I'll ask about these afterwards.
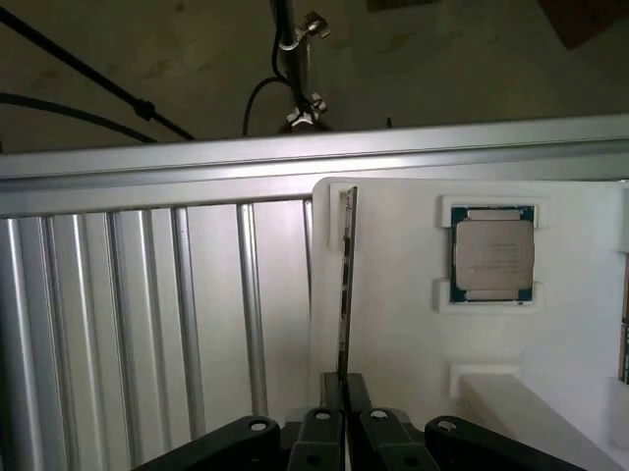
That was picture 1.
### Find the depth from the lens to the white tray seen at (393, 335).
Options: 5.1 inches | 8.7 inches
8.7 inches

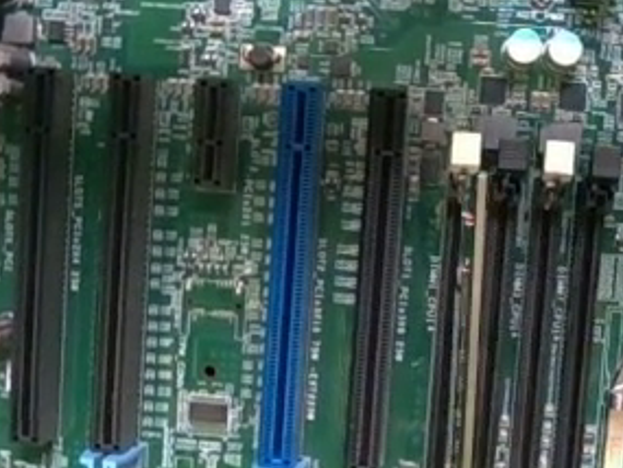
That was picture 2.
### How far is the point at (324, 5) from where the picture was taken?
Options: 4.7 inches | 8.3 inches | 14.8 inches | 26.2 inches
8.3 inches

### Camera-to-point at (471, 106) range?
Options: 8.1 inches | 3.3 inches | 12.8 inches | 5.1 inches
8.1 inches

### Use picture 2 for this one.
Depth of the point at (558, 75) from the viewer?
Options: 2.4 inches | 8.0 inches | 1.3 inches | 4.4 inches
8.0 inches

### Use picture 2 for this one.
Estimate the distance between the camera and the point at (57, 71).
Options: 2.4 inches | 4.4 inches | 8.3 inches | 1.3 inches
8.3 inches

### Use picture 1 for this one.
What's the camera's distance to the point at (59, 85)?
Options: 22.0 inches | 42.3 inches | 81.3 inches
42.3 inches

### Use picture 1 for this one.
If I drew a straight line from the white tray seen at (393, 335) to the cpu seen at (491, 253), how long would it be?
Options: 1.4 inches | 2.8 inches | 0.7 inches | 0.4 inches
2.8 inches

